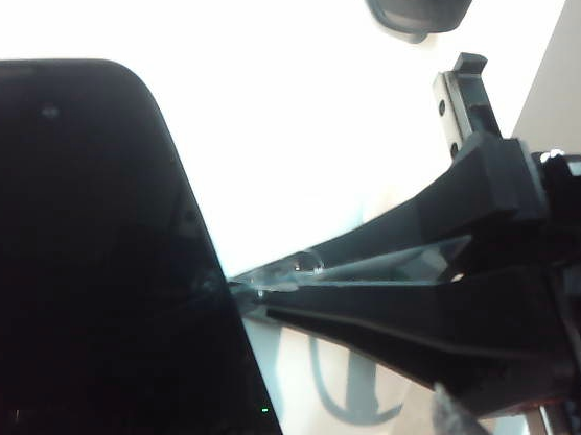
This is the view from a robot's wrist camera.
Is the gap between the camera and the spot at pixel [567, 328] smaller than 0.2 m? Yes
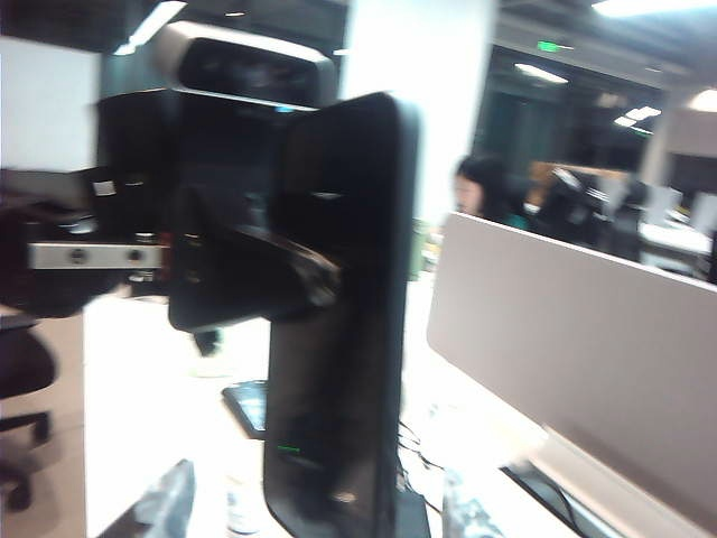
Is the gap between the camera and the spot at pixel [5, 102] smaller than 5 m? Yes
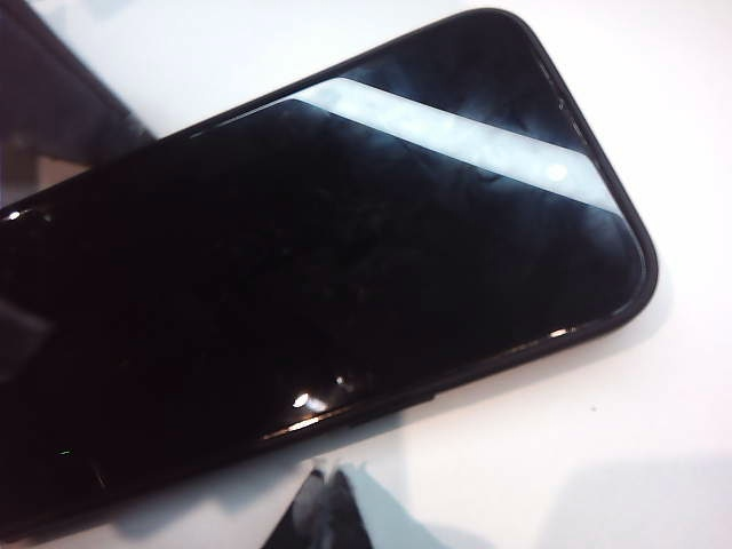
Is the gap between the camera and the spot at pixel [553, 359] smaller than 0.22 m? Yes
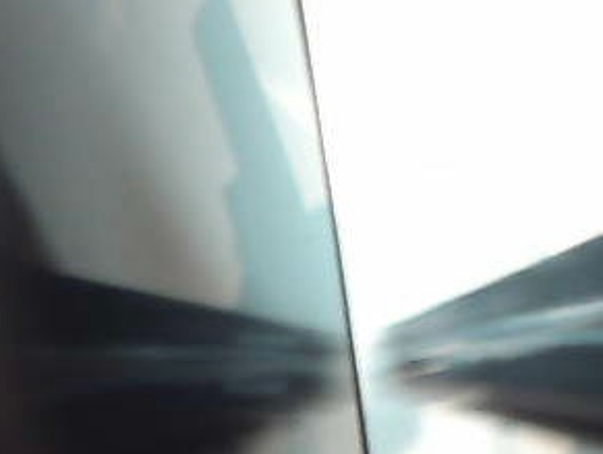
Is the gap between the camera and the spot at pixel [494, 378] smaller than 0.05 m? No
